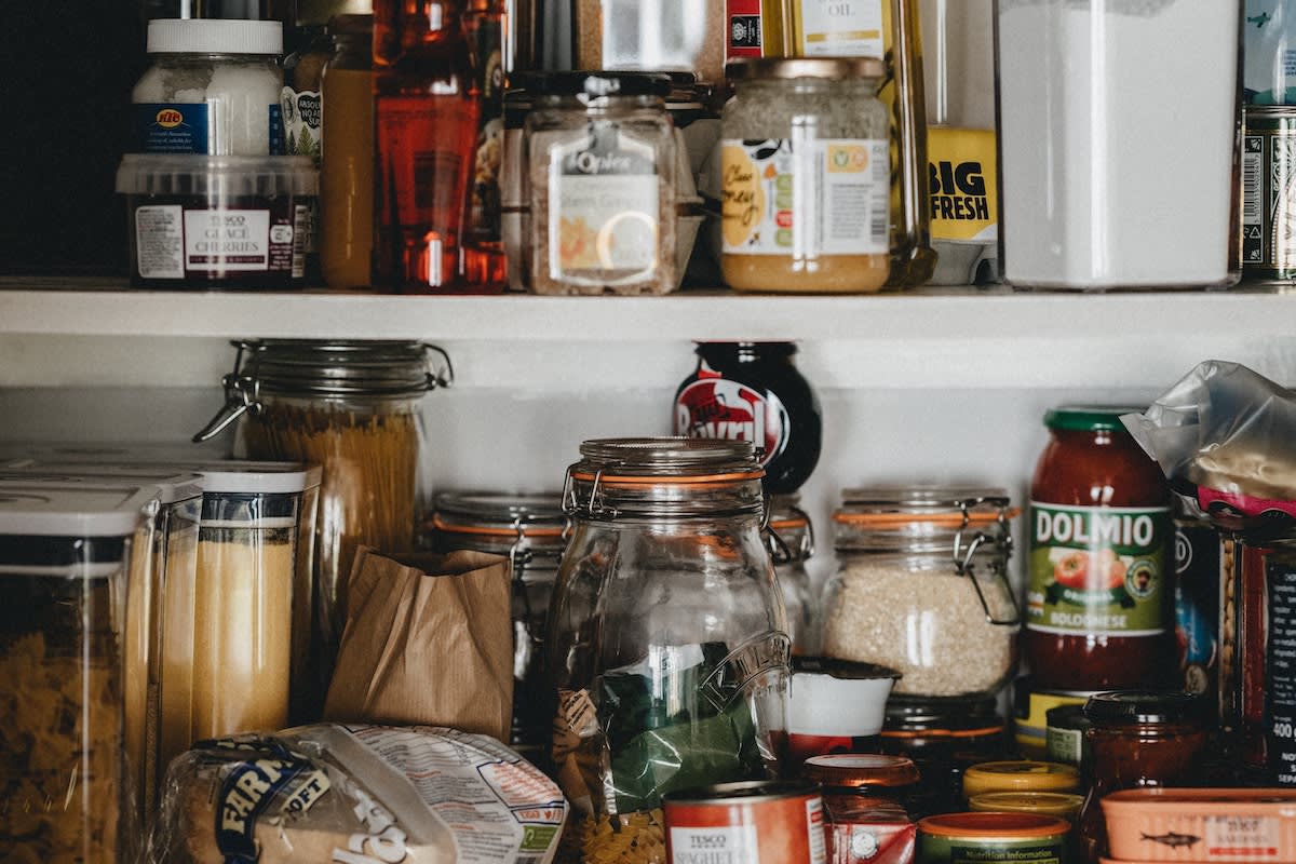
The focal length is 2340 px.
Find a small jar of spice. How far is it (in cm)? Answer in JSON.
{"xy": [601, 184], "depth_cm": 119.3}
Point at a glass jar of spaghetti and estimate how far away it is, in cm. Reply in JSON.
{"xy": [342, 441], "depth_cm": 134.0}
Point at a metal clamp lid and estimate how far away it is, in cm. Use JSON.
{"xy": [325, 374], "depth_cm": 134.7}
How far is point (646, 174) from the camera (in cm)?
119.5
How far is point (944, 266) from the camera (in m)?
1.326
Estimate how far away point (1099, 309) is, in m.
1.210
